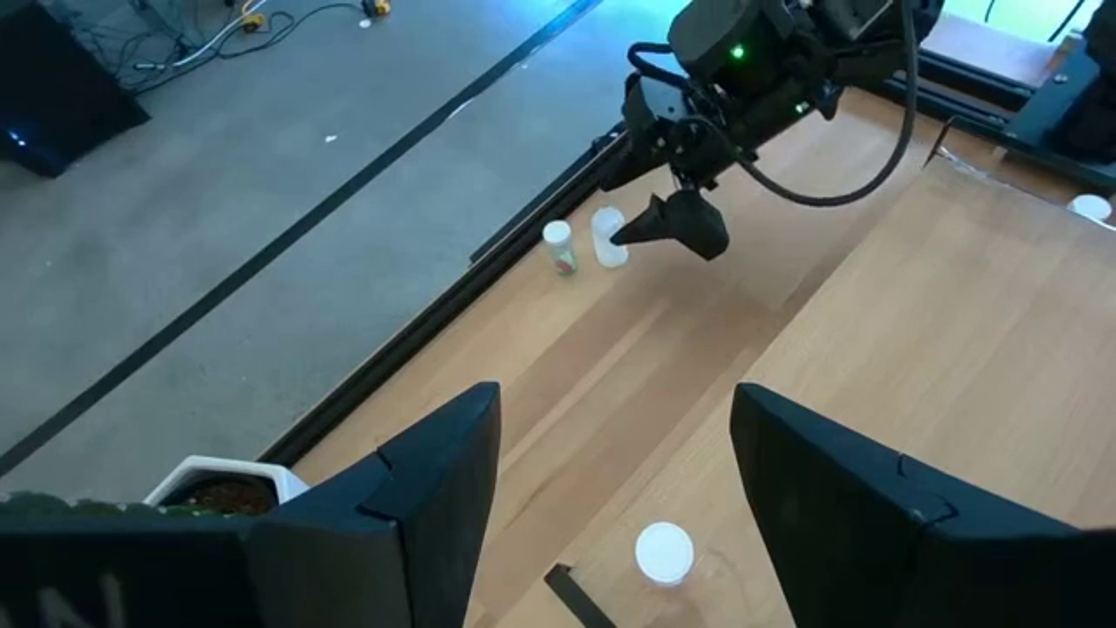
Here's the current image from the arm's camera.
With view-space z negative in front of the camera, would the small bottle at pixel <611, 217> or the white cap at pixel <665, 546> have a z of greater magnitude? Answer the white cap at pixel <665, 546> or the small bottle at pixel <611, 217>. The small bottle.
In a depth visualization where nearer surfaces are drawn brighter, which would appear brighter, the small bottle at pixel <611, 217> or the white cap at pixel <665, 546>? The white cap.
